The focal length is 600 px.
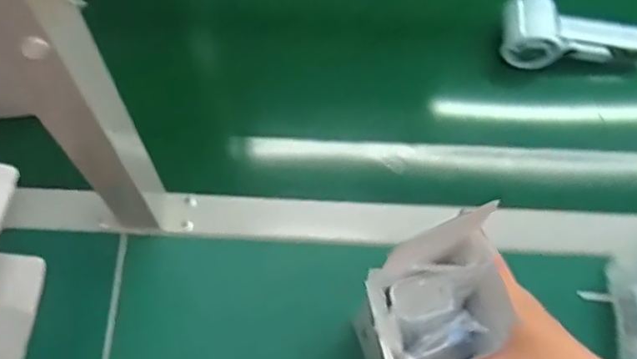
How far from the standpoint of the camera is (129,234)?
1.893 ft

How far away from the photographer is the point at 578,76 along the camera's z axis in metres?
0.698

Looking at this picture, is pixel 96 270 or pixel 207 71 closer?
pixel 96 270

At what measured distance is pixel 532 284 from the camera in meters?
0.608

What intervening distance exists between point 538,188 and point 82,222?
104.3 centimetres

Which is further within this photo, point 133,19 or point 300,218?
point 133,19

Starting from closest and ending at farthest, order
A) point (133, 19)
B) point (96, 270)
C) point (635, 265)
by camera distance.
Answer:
point (635, 265), point (96, 270), point (133, 19)

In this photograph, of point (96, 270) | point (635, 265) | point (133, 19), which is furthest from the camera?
point (133, 19)

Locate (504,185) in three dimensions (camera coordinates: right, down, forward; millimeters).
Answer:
(399, 11, 1355)

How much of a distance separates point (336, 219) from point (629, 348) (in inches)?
10.83

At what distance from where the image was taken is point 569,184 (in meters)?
1.307

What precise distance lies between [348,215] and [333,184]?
1.592 feet

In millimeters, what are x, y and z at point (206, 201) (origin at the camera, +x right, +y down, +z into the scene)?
(-114, 22, 600)

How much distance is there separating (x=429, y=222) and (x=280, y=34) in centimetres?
43.6

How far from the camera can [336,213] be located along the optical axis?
0.618 meters

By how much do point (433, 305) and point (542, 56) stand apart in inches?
14.34

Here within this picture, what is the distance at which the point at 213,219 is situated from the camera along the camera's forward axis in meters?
0.599

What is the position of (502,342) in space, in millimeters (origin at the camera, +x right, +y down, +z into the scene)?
(116, 103, 404)

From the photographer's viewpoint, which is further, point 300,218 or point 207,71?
point 207,71

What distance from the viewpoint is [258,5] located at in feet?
2.898

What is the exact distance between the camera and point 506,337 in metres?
0.402

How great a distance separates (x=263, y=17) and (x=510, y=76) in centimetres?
37.2

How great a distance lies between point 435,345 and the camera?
0.414 meters
